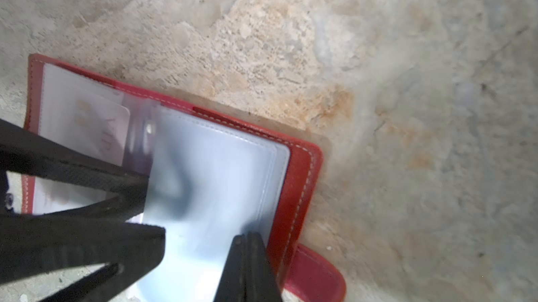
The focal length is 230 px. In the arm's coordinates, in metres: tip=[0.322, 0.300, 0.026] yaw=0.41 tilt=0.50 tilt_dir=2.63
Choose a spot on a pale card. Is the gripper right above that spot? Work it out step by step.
Pale card: pixel (102, 127)
Where the gripper would land: (251, 234)
Gap right in the picture ~ -0.082 m
Gap up in the picture ~ 0.044 m
Picture right, in the arm's axes = (cos(yaw), sin(yaw)) = (cos(0.41), sin(0.41)) = (0.917, 0.399)
Picture up, in the arm's axes = (-sin(yaw), cos(yaw)) = (-0.399, 0.917)
Move = gap right * picture right + gap up * picture up = -0.082 * (0.917, 0.399) + 0.044 * (-0.399, 0.917) = (-0.093, 0.008) m
Target = tip + move = (0.322, 0.300) + (-0.093, 0.008) = (0.229, 0.308) m
Length of the move = sqrt((-0.093)**2 + 0.008**2) = 0.093 m
Lined up (within 0.02 m)? 0.093 >= 0.02, so no
